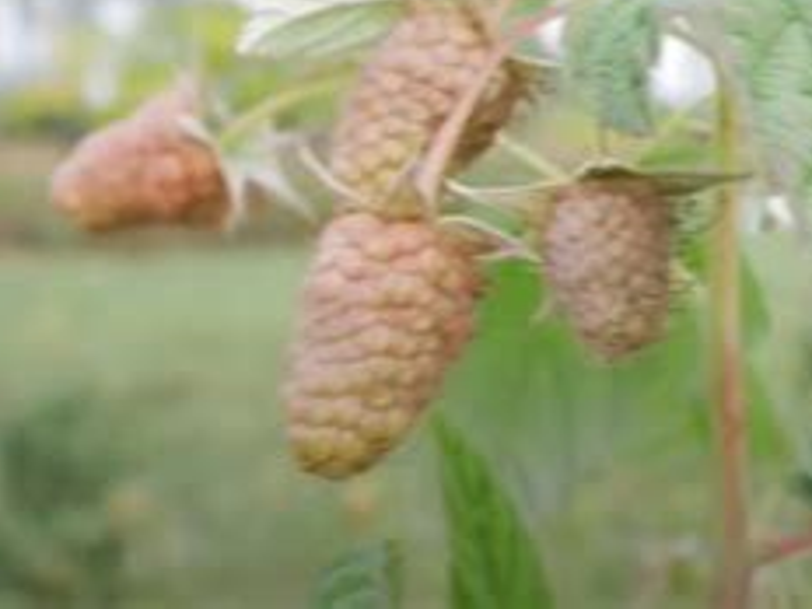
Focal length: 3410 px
### Please give distance of the unripe pale raspberry at column 376, row 337 from point column 519, row 313. Give it in mm.
76 millimetres

### What is the depth value of the unripe pale raspberry at column 376, row 337, in mm?
286 millimetres

### What distance is point column 435, row 278 from the camera at, in mm?
293 millimetres

### Of point column 519, row 313 and point column 600, row 267, which is a longer way from the camera?
point column 519, row 313

